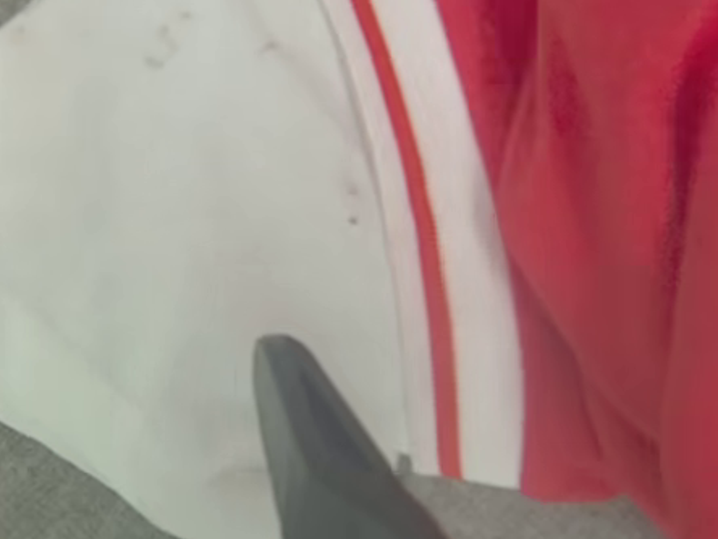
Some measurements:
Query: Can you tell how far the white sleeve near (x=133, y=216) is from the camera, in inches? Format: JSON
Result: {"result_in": 6.0}
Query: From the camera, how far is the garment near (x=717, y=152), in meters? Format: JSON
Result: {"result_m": 0.109}
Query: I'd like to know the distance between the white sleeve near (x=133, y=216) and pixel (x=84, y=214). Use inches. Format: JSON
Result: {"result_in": 0.4}
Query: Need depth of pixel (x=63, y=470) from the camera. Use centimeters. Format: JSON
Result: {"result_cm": 14.8}
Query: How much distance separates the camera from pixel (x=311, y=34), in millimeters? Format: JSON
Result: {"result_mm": 161}
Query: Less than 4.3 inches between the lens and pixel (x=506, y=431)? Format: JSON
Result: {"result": false}
